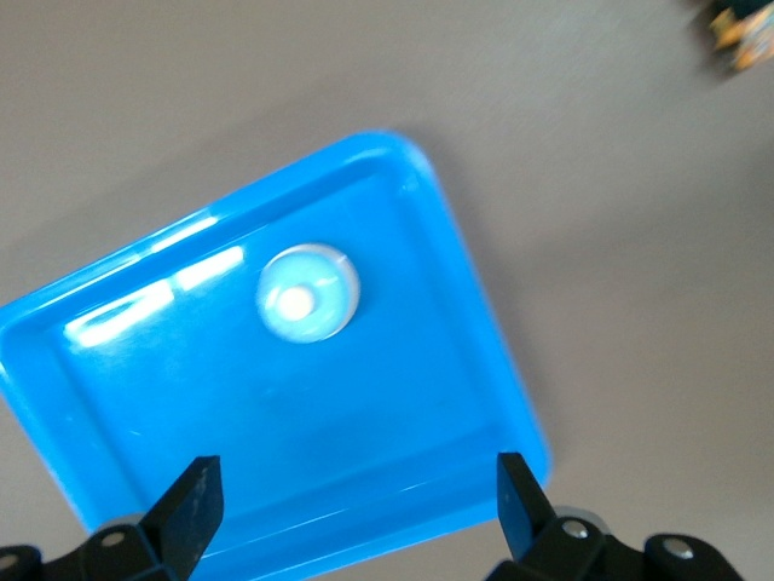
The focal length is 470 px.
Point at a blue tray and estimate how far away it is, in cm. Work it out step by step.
Pixel: (358, 438)
Edges: (57, 479), (486, 300)
Span in pixels = √((486 - 57)² + (479 - 300)²) = 465 px
Physical span ≈ 31.7 cm
Distance = focal length × physical span / span in pixels = 470 × 31.7 / 465 = 32.0 cm
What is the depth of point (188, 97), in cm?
30.2
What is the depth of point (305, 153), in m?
0.30
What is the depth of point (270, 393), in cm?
34.0
